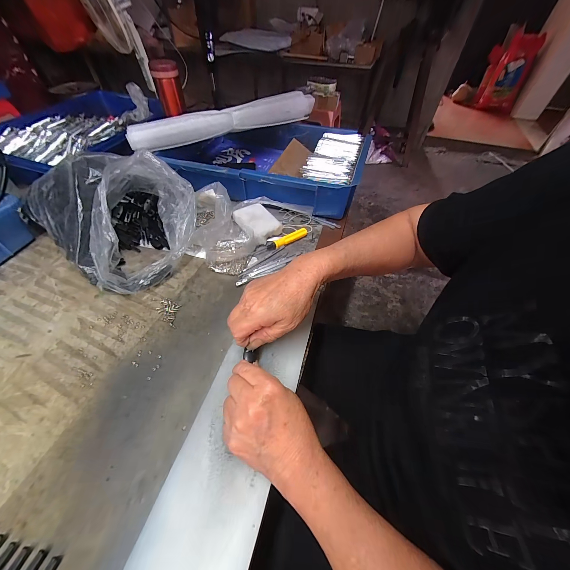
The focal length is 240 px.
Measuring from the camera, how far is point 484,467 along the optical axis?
16.8 cm

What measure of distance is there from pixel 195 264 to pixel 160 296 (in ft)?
0.25

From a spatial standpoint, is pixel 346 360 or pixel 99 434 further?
pixel 346 360

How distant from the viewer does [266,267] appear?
396 millimetres

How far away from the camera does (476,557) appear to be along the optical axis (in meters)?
0.16

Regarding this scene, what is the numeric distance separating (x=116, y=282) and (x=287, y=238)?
0.27m

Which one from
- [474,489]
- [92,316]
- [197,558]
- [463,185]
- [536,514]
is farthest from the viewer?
[463,185]

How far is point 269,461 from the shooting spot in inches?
8.22

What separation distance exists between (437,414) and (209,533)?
21.9 centimetres

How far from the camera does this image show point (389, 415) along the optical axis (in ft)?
0.97

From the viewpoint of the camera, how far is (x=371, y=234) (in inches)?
12.27

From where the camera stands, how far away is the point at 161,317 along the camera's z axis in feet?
1.12

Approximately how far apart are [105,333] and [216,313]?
0.476 feet

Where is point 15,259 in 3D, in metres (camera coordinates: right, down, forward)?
(-0.445, -0.042, 0.400)

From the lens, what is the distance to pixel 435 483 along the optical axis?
7.97 inches

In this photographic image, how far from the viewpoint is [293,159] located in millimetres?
576

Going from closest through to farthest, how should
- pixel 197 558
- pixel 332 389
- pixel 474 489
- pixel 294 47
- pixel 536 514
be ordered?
pixel 536 514
pixel 474 489
pixel 197 558
pixel 332 389
pixel 294 47

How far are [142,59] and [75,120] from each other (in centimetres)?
112.7

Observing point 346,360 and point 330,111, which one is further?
point 330,111

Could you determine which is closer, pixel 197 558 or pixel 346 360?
pixel 197 558

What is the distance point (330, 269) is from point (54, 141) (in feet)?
2.03

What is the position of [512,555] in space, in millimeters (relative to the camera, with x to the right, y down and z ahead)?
(135, 160, 144)

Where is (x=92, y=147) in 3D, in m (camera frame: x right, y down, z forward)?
(-0.409, -0.294, 0.517)
